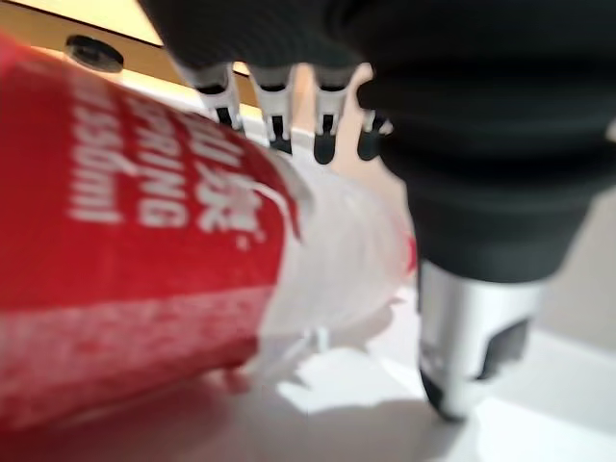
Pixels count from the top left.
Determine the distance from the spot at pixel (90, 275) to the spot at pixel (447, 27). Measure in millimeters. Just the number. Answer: 61
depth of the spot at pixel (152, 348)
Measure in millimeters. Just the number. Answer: 48
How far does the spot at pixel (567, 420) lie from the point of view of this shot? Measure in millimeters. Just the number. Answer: 103
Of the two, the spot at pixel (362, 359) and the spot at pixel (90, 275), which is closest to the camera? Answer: spot at pixel (90, 275)
